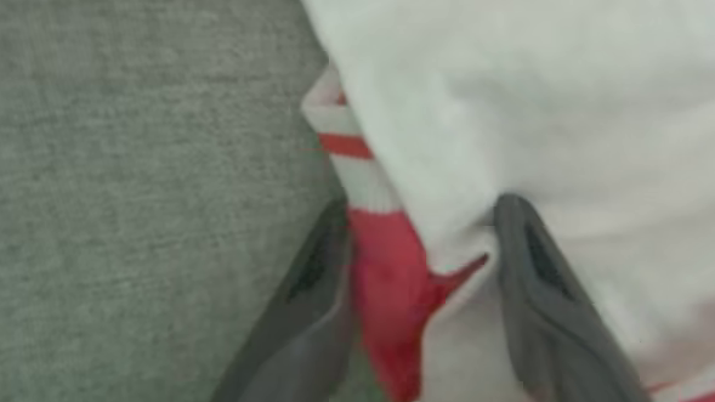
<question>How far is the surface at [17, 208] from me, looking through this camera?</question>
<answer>About 6.9 centimeters.</answer>
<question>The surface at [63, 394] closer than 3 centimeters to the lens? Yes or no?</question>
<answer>No.</answer>
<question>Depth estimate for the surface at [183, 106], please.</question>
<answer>About 6.8 centimeters.</answer>
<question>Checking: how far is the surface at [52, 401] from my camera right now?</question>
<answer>About 7.5 centimeters.</answer>
